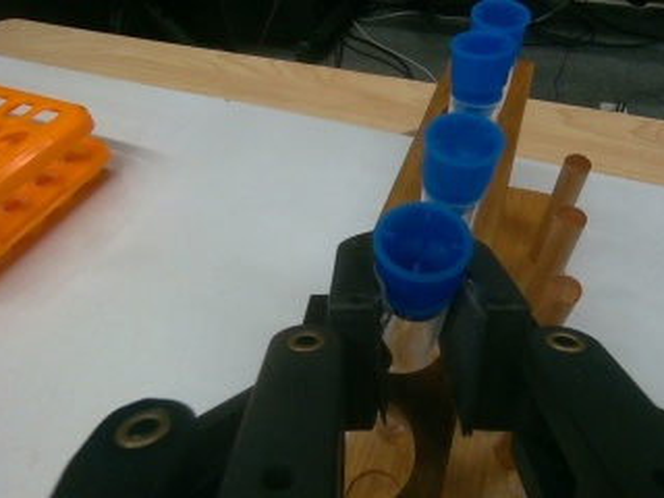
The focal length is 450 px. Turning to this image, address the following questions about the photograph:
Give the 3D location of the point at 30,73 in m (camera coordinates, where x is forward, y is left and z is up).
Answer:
(0.410, 0.262, 0.153)

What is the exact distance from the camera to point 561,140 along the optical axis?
30.2 centimetres

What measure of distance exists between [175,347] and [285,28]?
1479mm

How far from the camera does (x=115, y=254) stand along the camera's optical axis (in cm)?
25.8

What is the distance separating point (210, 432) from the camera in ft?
0.212

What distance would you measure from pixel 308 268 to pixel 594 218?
0.153 metres

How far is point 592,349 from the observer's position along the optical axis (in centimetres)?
6.6

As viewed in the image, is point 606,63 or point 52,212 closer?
point 52,212

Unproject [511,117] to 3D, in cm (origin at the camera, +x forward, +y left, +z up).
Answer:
(15.8, -6.5, 4.8)

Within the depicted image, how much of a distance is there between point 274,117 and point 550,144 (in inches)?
7.66

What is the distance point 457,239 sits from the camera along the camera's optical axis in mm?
81

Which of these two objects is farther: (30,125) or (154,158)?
(154,158)

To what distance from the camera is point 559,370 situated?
62mm

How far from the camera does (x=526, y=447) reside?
0.235 feet

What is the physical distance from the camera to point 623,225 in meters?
0.224

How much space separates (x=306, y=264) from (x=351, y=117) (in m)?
0.160

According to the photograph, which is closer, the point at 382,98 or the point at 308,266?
the point at 308,266
